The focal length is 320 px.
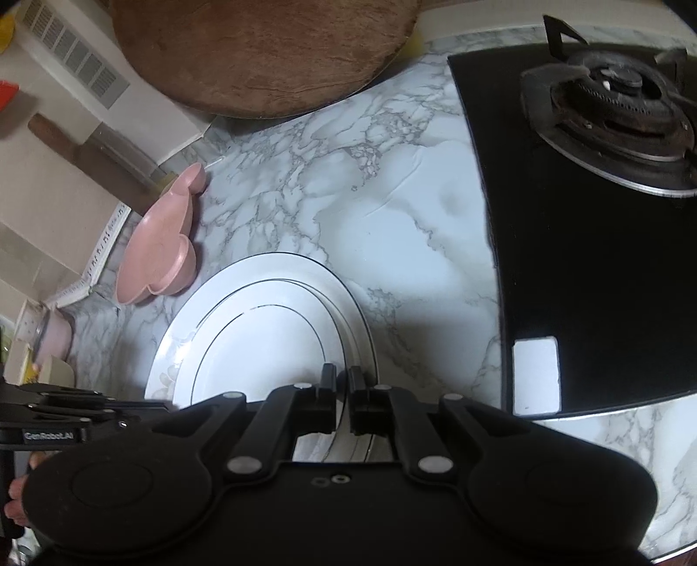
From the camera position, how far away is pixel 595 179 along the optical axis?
162mm

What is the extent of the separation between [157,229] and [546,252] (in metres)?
0.494

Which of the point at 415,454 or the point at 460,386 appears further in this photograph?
the point at 460,386

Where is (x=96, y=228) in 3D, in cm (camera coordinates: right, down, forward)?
(-38.6, -10.5, 38.9)

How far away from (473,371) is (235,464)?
142 mm

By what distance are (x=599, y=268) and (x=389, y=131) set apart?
0.770ft

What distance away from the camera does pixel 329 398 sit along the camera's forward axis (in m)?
0.105

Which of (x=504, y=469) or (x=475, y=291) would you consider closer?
(x=504, y=469)

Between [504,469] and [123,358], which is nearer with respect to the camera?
[504,469]

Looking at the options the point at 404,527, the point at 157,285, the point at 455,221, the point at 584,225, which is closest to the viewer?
the point at 404,527

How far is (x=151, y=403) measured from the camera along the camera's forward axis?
20.7cm

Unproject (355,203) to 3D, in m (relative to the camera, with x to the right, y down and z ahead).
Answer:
(0.010, -0.078, 0.264)

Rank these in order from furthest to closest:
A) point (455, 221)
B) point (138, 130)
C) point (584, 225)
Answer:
point (138, 130), point (455, 221), point (584, 225)

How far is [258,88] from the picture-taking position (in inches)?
13.82

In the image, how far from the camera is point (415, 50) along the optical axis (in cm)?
35.1

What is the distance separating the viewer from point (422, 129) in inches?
10.68

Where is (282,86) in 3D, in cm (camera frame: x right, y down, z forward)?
(-7.8, -27.1, 34.9)

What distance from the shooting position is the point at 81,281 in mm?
380

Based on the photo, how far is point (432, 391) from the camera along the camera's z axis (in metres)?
0.168

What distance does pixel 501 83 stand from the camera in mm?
247

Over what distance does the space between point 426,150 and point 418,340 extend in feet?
0.561

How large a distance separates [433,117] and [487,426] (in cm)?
29.4

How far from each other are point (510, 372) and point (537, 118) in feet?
0.608
